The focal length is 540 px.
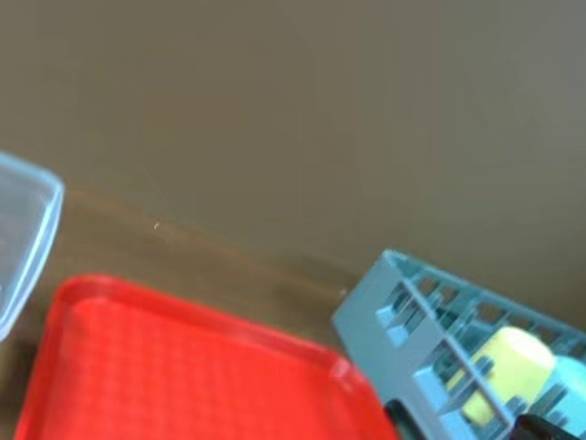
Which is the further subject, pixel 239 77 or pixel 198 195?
pixel 198 195

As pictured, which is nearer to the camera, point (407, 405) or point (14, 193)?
point (14, 193)

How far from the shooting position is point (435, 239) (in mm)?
723

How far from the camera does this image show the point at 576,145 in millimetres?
704

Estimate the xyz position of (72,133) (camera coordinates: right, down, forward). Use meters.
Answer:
(-0.235, -0.092, 0.562)

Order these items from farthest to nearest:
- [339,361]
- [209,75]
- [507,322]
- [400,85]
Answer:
[507,322] → [400,85] → [209,75] → [339,361]

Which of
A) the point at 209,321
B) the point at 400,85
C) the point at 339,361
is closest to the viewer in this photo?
the point at 209,321

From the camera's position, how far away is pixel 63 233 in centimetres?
49.4

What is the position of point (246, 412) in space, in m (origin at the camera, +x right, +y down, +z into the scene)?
(-0.036, 0.147, 0.402)

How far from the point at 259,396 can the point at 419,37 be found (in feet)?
1.351

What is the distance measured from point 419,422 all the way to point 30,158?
469 mm

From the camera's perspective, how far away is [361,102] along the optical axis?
618mm

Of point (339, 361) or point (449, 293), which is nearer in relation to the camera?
point (339, 361)

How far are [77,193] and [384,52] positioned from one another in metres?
0.367

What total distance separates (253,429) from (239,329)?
0.112 m

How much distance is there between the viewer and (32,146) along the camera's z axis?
0.559 meters

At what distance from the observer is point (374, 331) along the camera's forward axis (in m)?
0.559

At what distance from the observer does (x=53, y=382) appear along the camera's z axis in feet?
1.076

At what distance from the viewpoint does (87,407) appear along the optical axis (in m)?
0.324

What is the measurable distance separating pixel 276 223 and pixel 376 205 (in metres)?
0.126

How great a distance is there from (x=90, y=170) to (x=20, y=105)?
0.312ft

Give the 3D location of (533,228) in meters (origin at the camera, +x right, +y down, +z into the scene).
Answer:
(0.321, 0.012, 0.748)

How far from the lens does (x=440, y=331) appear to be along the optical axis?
483mm
